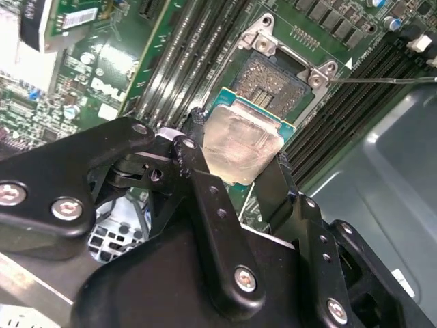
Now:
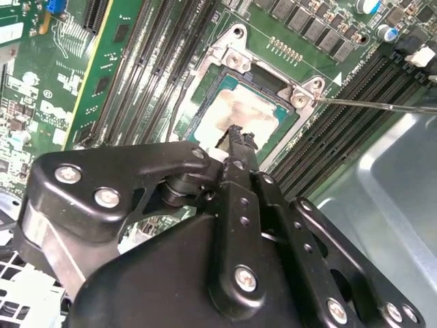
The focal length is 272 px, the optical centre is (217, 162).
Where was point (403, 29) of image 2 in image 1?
[406, 20]
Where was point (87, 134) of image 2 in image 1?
[133, 107]
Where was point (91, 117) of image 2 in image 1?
[139, 91]
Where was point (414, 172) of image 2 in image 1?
[413, 143]
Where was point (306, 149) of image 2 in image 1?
[319, 126]
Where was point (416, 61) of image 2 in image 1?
[416, 47]
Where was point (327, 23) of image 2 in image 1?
[341, 14]
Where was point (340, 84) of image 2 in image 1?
[350, 68]
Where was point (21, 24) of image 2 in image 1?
[95, 9]
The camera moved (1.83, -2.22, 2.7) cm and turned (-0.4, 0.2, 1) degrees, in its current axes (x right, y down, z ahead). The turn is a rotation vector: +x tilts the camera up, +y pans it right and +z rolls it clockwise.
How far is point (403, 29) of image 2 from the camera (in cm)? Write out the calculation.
Same point in image 1: (406, 20)
Lens distortion: small
Corrected for the turn = (406, 20) rotated by (0.4, -0.2, -1) degrees = (403, 15)
Shift in y = 15 - 29 = -14 px
Pixels from centre = 15 - 162 = -147 px
Depth = (focal length · move down - pixels from centre · move ahead) / shift = (272 · (-2.22) - (-147) · 2.7) / (-14) = (-603.84 - (-396.9)) / (-14) = -206.94 / (-14) = 14.8 cm
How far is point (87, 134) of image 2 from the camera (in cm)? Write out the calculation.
Same point in image 1: (133, 107)
Lens distortion: small
Corrected for the turn = (133, 107) rotated by (0.4, -0.2, -1) degrees = (131, 106)
Shift in x = 131 - 87 = 44 px
Pixels from centre = 131 - 217 = -86 px
Depth = (focal length · move right - pixels from centre · move ahead) / shift = (272 · 1.83 - (-86) · 2.7) / 44 = (497.76 - (-232.2)) / 44 = 729.96 / 44 = 16.6 cm
